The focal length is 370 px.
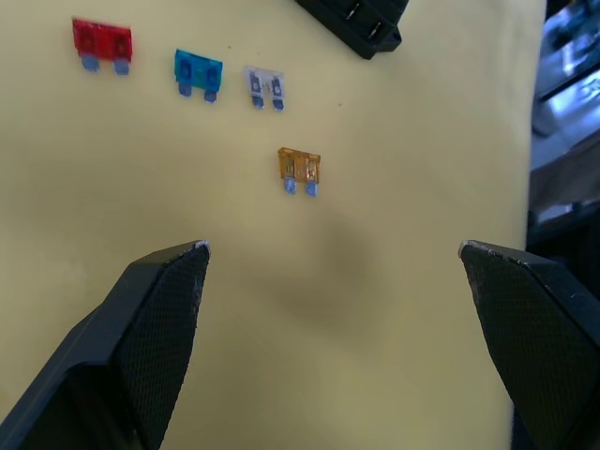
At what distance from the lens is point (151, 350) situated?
6.7 centimetres

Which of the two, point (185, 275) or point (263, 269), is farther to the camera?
point (263, 269)

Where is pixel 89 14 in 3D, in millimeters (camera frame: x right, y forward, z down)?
(-79, 138, -76)

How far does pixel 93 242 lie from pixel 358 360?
94mm

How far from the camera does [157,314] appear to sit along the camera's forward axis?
0.070m

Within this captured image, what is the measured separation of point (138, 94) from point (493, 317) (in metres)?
0.136

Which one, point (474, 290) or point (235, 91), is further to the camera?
point (235, 91)

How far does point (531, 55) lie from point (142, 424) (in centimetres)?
38.0

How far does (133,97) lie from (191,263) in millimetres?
81

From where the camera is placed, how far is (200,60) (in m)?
0.148

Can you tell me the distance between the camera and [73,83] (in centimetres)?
12.7

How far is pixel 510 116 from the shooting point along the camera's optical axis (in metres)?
0.260

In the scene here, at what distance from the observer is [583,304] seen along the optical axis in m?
0.065

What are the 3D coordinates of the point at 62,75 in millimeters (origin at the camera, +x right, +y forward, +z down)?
(-82, 126, -49)

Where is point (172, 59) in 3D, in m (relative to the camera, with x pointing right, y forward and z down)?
(-0.051, 0.148, -0.064)

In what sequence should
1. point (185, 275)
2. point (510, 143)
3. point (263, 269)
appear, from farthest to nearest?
point (510, 143) > point (263, 269) > point (185, 275)

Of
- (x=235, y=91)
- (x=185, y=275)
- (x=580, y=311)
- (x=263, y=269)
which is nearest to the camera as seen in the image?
(x=580, y=311)

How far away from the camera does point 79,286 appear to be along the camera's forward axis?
10.4cm

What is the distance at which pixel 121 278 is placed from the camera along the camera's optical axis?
0.072 meters

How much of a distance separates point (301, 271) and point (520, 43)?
1.005 ft

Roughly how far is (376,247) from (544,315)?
0.288 ft

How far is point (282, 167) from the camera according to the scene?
0.151 metres
